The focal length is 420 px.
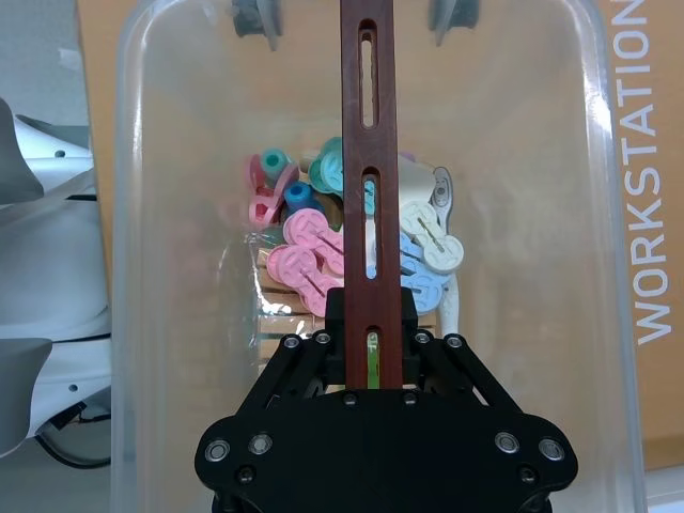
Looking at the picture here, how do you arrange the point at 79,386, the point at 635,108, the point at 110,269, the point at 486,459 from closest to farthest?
the point at 486,459 < the point at 110,269 < the point at 635,108 < the point at 79,386

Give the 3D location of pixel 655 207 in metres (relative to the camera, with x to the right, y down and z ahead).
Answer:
(0.310, -0.049, 0.408)

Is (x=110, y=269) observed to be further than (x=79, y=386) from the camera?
No

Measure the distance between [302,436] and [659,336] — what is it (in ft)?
1.45

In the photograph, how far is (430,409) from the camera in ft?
0.39

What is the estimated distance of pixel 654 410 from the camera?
0.41m

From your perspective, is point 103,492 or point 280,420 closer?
point 280,420

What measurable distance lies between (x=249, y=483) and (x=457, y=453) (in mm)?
53

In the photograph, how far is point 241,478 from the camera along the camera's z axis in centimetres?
10.5

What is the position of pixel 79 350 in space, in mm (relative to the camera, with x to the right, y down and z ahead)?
(-298, 106, 477)

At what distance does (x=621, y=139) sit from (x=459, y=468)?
421 mm

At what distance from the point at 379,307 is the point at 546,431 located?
0.205 feet

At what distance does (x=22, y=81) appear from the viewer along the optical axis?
0.85 meters

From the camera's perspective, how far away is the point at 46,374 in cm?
46.7

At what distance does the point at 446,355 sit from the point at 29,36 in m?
1.08

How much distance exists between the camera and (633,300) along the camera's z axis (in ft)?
1.33

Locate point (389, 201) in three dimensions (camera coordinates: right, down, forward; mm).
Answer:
(18, -20, 149)

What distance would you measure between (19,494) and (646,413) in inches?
40.84

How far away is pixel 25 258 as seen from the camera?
454 millimetres

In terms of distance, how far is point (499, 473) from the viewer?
0.10 m

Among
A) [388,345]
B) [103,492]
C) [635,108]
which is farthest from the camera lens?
[103,492]

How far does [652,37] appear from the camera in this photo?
0.41 m

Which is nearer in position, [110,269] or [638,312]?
[110,269]
